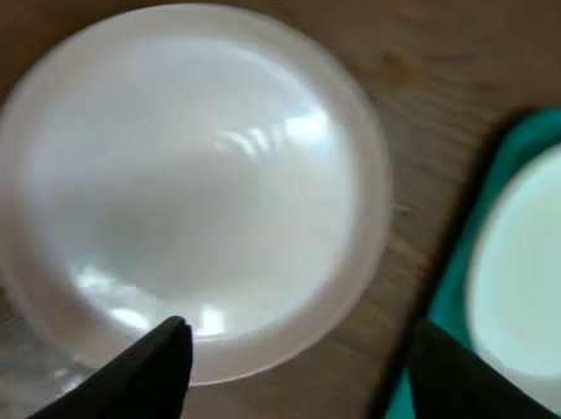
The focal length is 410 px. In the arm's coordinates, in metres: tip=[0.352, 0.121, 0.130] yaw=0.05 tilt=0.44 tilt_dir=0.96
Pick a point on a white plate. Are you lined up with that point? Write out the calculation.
White plate: pixel (185, 196)
Where the gripper would land: (227, 226)
Gap right in the picture ≈ -0.022 m
Gap up in the picture ≈ 0.017 m
Picture right, in the arm's axes = (cos(yaw), sin(yaw)) = (cos(0.05), sin(0.05)) = (0.999, 0.050)
Picture up, in the arm's axes = (-sin(yaw), cos(yaw)) = (-0.050, 0.999)
Move = gap right × picture right + gap up × picture up = -0.022 × (0.999, 0.050) + 0.017 × (-0.050, 0.999) = (-0.023, 0.016) m
New position = tip + move = (0.352, 0.121) + (-0.023, 0.016) = (0.329, 0.137) m
Distance to move = √((-0.023)² + 0.016²) = 0.028 m
Lined up (within 0.02 m)? 0.028 ≥ 0.02, so no
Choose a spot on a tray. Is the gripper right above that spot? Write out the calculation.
Tray: pixel (551, 126)
Where the gripper would land: (227, 226)
Gap right in the picture ≈ 0.206 m
Gap up in the picture ≈ 0.059 m
Picture right, in the arm's axes = (cos(yaw), sin(yaw)) = (cos(0.05), sin(0.05)) = (0.999, 0.050)
Picture up, in the arm's axes = (-sin(yaw), cos(yaw)) = (-0.050, 0.999)
Move = gap right × picture right + gap up × picture up = 0.206 × (0.999, 0.050) + 0.059 × (-0.050, 0.999) = (0.203, 0.069) m
New position = tip + move = (0.352, 0.121) + (0.203, 0.069) = (0.555, 0.190) m
Distance to move = √(0.203² + 0.069²) = 0.214 m
Lined up (within 0.02 m)? 0.214 ≥ 0.02, so no
